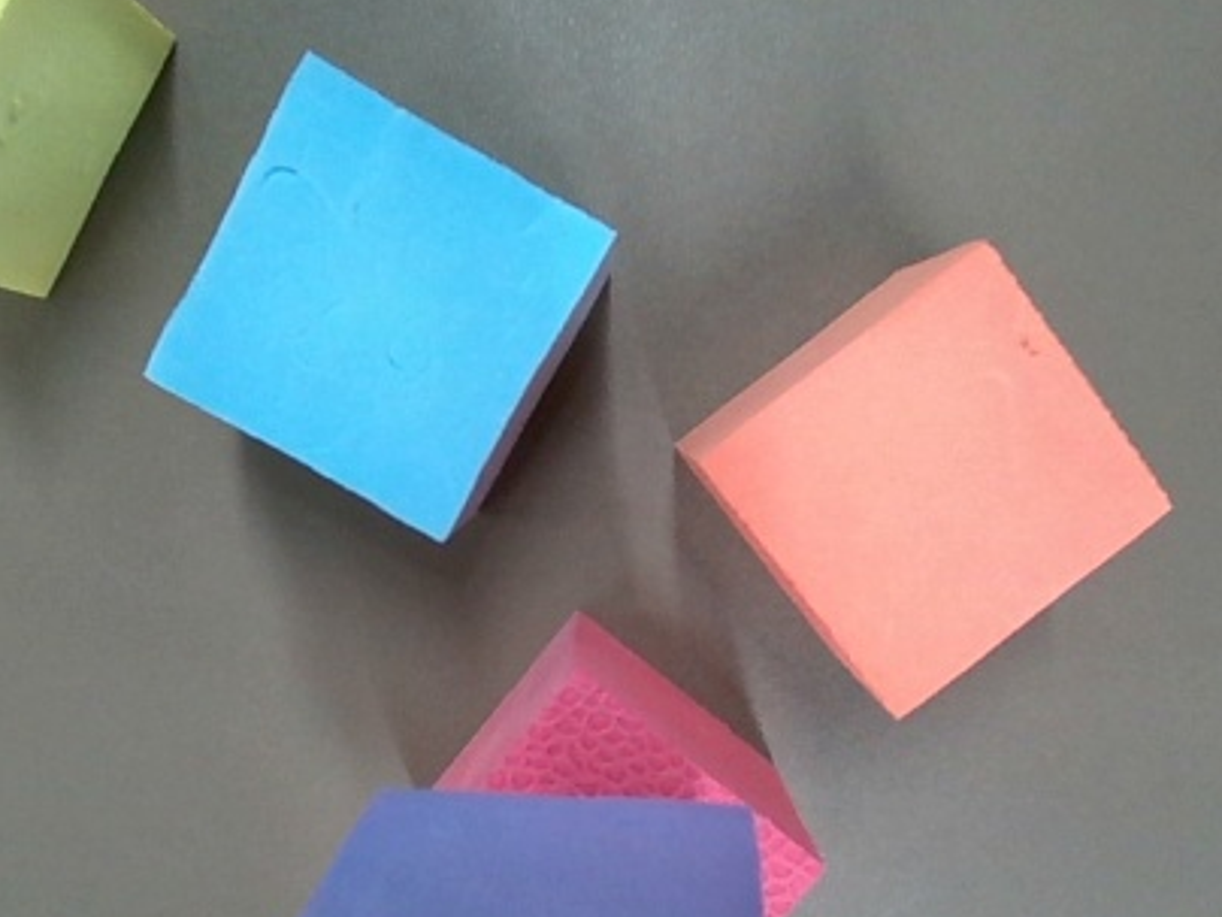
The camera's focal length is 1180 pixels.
> Which edge of the image, right or left, should be trimmed inward to remove the light blue block at (382, 289) while keeping the red-pink block at (645, 767)?
left
> Pushing the red-pink block at (645, 767) in a straight line until it touches the light blue block at (382, 289): which way does the red-pink block at (645, 767) travel in the camera's view, left or right?
left
